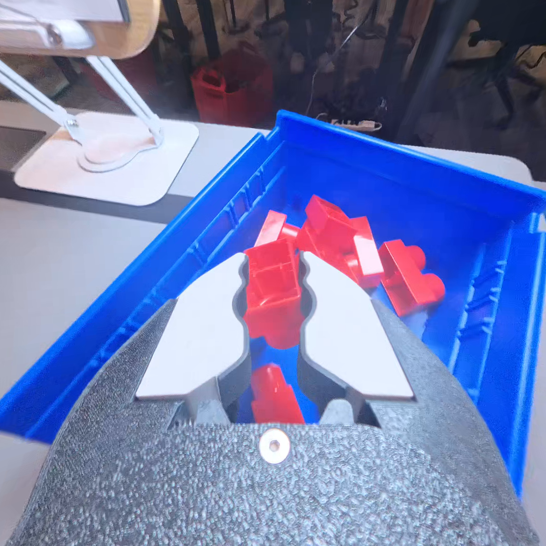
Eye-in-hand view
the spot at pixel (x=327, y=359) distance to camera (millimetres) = 71
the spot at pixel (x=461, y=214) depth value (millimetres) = 201
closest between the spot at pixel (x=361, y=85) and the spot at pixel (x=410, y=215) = spot at pixel (x=410, y=215)
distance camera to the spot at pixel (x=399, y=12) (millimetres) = 1184
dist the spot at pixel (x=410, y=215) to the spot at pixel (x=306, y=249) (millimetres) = 101
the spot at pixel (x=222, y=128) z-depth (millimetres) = 380
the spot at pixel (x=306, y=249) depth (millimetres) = 225
